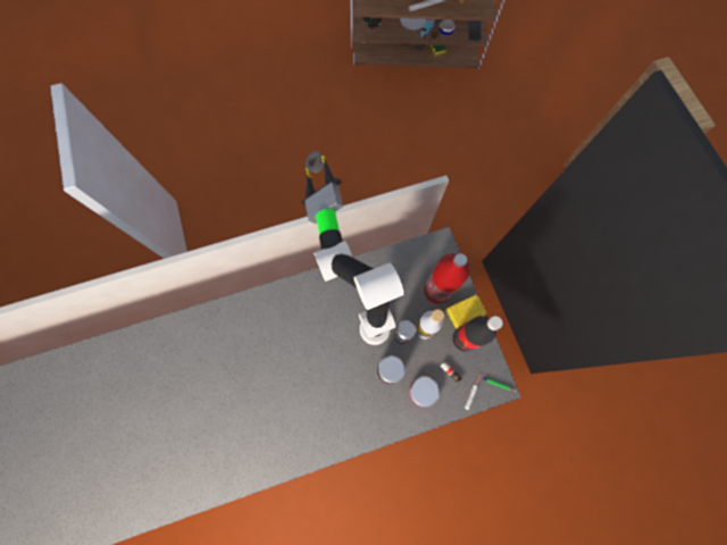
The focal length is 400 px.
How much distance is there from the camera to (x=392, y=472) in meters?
1.779

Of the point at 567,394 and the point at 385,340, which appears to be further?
the point at 567,394

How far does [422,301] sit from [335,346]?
1.003 feet

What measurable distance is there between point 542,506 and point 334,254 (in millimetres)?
1596

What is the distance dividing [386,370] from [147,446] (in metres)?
0.720

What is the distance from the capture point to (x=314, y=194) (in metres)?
1.002

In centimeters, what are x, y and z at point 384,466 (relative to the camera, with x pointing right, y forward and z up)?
(9.4, 178.7, -86.5)

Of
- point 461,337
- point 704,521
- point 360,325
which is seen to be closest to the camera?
point 461,337

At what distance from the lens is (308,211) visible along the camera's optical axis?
1002mm

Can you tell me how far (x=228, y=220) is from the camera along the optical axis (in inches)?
83.71

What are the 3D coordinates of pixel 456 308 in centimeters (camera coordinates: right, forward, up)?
(28.3, 122.3, -10.9)

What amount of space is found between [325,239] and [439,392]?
1.874ft

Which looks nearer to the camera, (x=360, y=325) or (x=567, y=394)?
(x=360, y=325)

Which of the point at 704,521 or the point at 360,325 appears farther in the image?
the point at 704,521

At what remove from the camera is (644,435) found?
71.94 inches

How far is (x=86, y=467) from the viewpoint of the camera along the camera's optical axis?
112.7cm

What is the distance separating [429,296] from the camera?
1234mm

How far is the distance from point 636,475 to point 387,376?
1473 mm

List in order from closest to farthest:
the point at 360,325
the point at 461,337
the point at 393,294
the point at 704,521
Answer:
1. the point at 393,294
2. the point at 461,337
3. the point at 360,325
4. the point at 704,521

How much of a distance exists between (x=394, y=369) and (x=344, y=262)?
15.49 inches

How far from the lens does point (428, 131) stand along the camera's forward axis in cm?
229.1

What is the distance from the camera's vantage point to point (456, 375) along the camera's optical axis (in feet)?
3.879

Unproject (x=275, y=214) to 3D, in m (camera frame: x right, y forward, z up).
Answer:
(-0.470, 2.139, 0.313)
